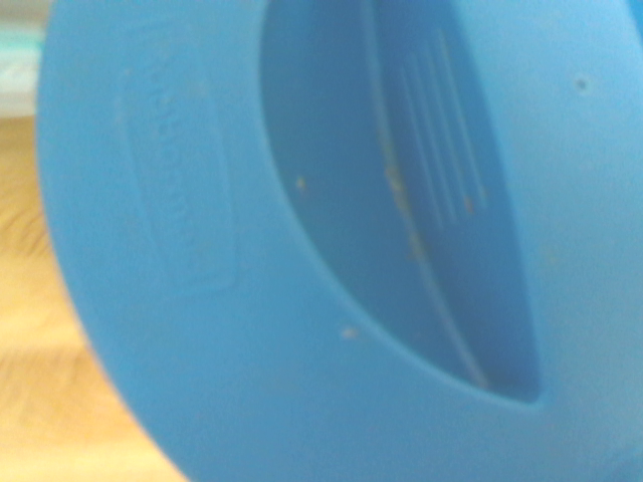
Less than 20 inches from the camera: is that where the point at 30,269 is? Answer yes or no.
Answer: Yes
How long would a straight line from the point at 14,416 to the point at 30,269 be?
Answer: 3.1 inches
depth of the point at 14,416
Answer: 13.0 inches
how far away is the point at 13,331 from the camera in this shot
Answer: 13.3 inches
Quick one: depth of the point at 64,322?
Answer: 13.5 inches
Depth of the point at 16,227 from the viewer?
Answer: 13.6 inches
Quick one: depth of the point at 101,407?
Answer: 13.3 inches
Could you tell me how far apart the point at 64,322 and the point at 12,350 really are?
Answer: 1.2 inches
